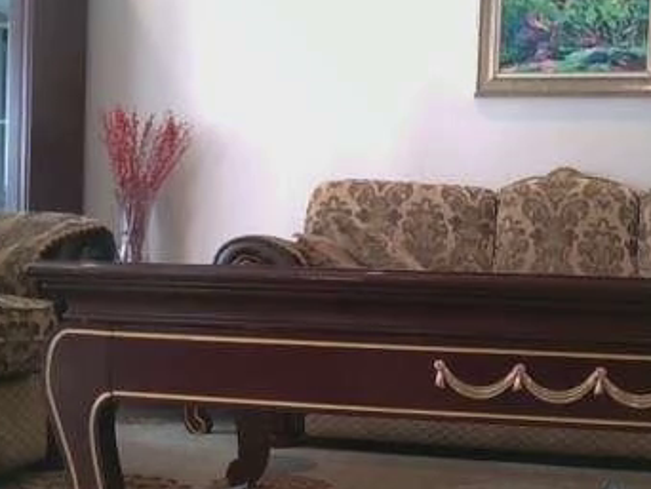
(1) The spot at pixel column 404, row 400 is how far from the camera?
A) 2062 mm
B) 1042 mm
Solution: B
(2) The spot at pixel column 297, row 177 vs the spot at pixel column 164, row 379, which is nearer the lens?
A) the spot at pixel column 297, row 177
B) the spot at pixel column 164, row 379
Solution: B
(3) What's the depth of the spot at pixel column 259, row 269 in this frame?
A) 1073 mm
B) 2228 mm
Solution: A
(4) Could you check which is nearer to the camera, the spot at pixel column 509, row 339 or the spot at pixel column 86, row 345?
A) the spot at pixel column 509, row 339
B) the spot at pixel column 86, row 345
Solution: A
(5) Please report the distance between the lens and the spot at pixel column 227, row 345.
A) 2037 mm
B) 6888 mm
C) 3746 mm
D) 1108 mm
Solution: D
